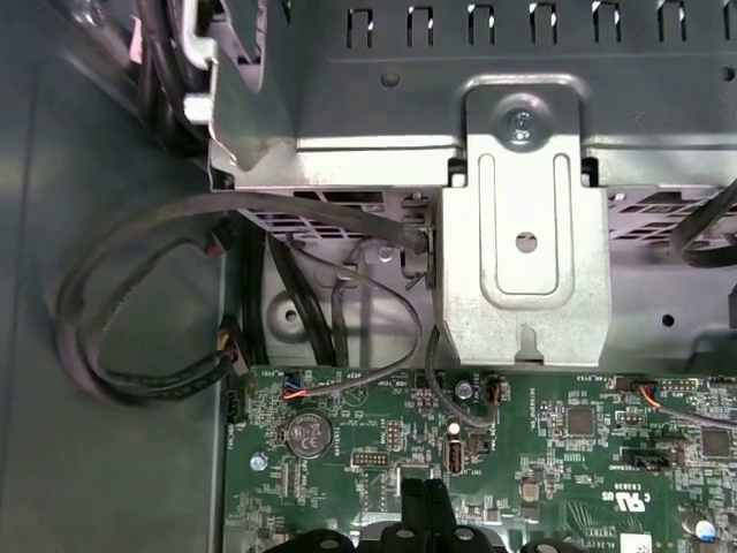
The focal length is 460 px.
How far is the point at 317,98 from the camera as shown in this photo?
0.461 ft

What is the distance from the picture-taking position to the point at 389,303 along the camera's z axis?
22.6 cm

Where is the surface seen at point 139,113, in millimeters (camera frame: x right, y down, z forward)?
(-71, -52, 140)

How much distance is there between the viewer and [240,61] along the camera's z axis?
0.325 feet

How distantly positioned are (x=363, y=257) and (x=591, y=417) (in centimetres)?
12.8

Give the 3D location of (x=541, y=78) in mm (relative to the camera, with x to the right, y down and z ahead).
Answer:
(52, -61, 137)

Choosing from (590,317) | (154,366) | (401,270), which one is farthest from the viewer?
(401,270)

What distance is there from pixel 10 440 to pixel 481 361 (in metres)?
0.115

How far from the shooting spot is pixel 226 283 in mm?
212

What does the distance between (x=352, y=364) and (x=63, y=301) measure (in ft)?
0.454

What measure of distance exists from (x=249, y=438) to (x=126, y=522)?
74 mm

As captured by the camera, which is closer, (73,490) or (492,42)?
(73,490)

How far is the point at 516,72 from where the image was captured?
138 millimetres

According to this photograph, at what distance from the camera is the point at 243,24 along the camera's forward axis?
9.8 centimetres

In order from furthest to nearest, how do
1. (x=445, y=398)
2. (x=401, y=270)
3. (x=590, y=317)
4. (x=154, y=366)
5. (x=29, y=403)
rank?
(x=401, y=270), (x=445, y=398), (x=154, y=366), (x=590, y=317), (x=29, y=403)

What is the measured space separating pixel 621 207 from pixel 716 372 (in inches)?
4.68

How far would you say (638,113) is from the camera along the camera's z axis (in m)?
0.132

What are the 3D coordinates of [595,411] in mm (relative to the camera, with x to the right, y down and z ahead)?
(102, 58, 203)

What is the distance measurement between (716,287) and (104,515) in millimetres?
267

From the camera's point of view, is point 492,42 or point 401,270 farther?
point 401,270

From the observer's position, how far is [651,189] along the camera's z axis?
0.443 feet

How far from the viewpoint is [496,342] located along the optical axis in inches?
5.08

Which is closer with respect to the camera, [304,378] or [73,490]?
[73,490]
